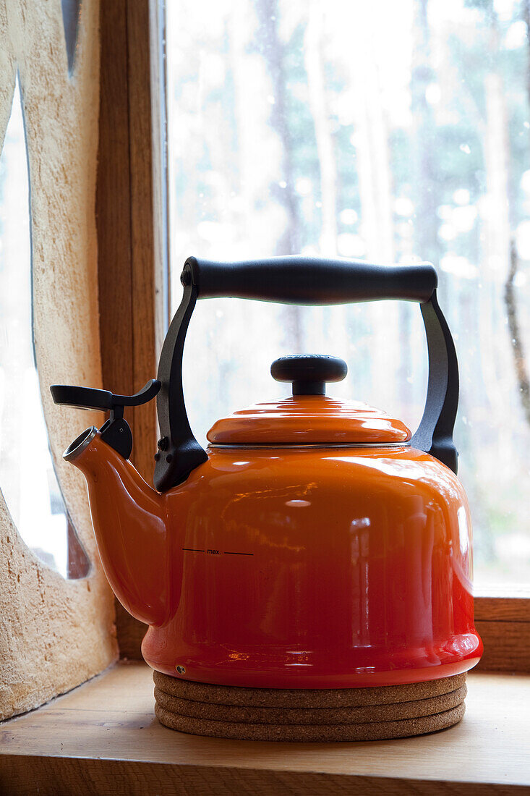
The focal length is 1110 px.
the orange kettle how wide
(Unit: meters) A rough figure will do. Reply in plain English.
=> The orange kettle measures 0.24 metres across.
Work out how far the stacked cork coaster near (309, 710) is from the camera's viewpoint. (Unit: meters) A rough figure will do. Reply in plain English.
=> From the lens, the stacked cork coaster near (309, 710) is about 0.58 metres away.
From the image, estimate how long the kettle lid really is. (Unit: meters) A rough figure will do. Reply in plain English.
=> End to end, the kettle lid spans about 0.11 metres.
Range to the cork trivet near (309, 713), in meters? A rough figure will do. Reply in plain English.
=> In this image, the depth of the cork trivet near (309, 713) is roughly 0.58 metres.
